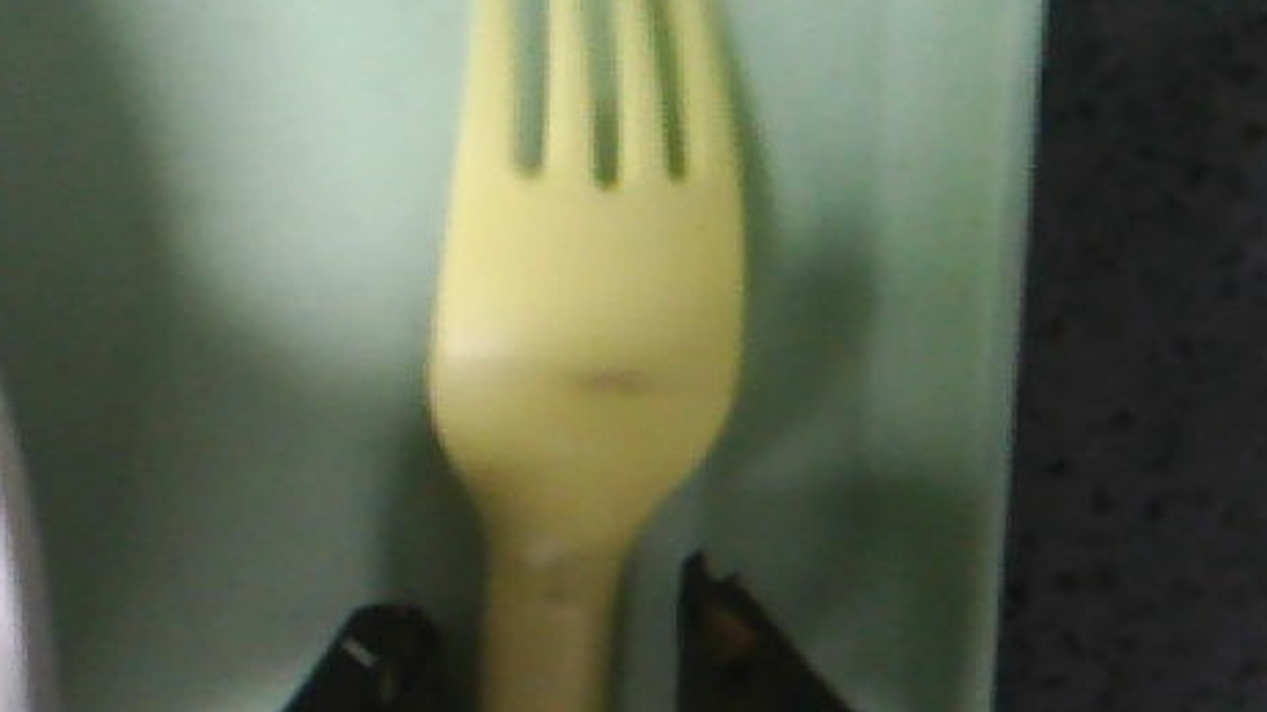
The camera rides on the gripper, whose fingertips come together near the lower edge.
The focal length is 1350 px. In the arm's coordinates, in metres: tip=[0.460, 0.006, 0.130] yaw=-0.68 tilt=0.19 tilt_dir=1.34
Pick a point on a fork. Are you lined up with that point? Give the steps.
Fork: at (586, 320)
Where the gripper would land: (562, 702)
Gap right in the picture ~ 0.003 m
Gap up in the picture ~ 0.033 m
Picture right, in the arm's axes = (cos(yaw), sin(yaw)) = (cos(-0.68), sin(-0.68)) = (0.778, -0.629)
Picture up, in the arm's axes = (-sin(yaw), cos(yaw)) = (0.629, 0.778)
Move = gap right * picture right + gap up * picture up = 0.003 * (0.778, -0.629) + 0.033 * (0.629, 0.778) = (0.023, 0.024) m
Target = tip + move = (0.460, 0.006) + (0.023, 0.024) = (0.483, 0.030) m
Distance to move = sqrt(0.023**2 + 0.024**2) = 0.033 m
Lined up (within 0.02 m)? 0.033 >= 0.02, so no
